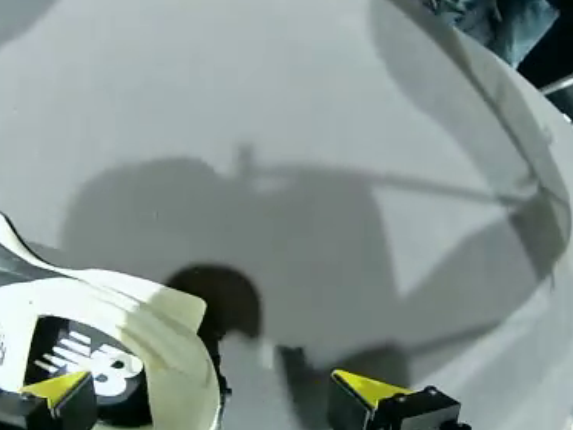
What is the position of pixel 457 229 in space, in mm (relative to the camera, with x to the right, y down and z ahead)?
(156, 8, 268)

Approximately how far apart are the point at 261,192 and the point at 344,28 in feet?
0.579

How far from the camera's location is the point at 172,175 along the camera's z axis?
0.199 m

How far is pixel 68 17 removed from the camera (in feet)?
0.612

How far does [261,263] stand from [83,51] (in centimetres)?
20.8

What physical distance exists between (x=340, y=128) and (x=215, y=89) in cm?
9.5

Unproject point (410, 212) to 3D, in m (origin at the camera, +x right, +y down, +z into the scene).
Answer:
(0.102, -0.004, 0.252)

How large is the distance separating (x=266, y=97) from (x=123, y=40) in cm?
11.8

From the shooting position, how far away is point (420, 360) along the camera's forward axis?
24.3 centimetres

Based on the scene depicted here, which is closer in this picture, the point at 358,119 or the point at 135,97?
the point at 135,97

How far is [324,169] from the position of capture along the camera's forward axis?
232 millimetres

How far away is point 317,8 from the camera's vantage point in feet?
0.827

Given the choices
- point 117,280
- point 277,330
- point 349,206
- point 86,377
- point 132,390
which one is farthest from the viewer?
point 349,206

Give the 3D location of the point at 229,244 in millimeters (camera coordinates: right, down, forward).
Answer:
(-36, 19, 205)

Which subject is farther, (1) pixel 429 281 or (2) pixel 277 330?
(1) pixel 429 281

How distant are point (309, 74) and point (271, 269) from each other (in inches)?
5.96

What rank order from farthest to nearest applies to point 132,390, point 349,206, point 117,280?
point 349,206
point 117,280
point 132,390

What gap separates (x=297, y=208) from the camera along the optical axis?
0.222 meters

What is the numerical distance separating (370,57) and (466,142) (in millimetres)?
123

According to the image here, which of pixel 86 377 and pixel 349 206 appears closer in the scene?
pixel 86 377

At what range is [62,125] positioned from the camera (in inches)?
7.07

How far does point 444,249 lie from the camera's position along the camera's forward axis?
0.853 ft

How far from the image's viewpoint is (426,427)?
65 mm
